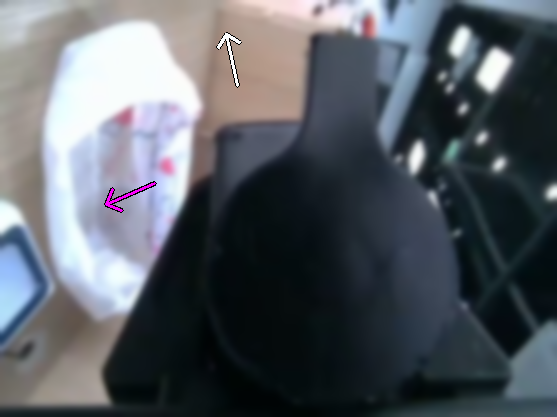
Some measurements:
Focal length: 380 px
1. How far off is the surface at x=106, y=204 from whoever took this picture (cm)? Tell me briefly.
Close to 53.1 cm.
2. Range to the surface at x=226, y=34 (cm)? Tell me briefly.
About 79.2 cm.
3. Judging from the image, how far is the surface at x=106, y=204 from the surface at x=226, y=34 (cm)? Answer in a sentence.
It comes to 46.7 cm.
